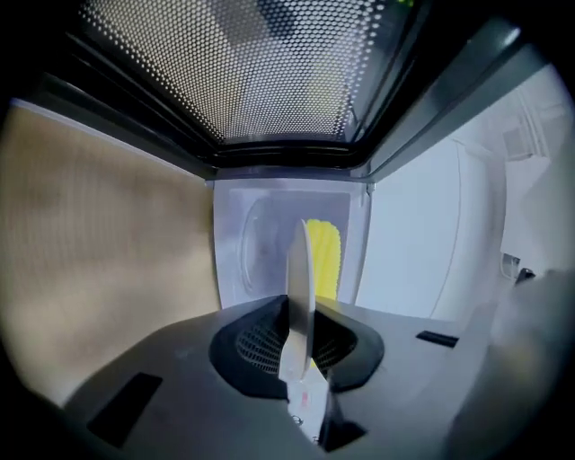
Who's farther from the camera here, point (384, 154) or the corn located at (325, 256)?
the corn located at (325, 256)
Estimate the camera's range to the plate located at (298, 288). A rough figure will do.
about 9 centimetres
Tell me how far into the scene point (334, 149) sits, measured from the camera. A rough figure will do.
about 11 centimetres
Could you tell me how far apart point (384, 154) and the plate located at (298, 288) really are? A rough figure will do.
about 12 centimetres
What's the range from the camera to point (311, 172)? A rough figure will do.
about 13 centimetres
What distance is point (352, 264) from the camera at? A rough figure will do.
about 17 centimetres
